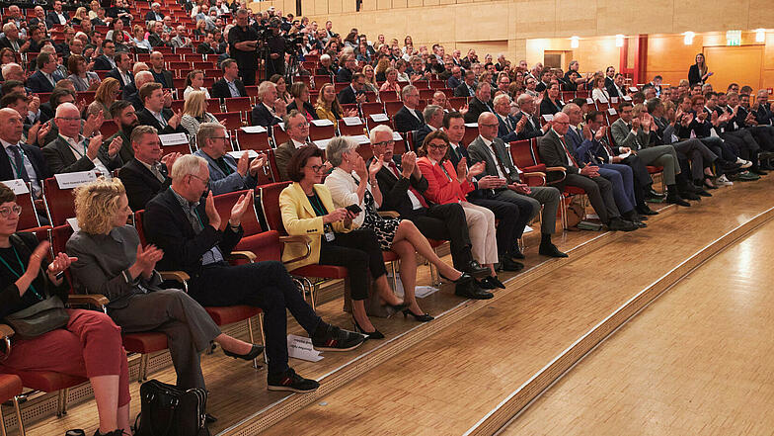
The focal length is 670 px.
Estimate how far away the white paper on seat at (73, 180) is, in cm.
316.4
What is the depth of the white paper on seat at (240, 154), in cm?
426.6
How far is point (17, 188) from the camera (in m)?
2.97
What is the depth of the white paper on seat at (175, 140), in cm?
438.7
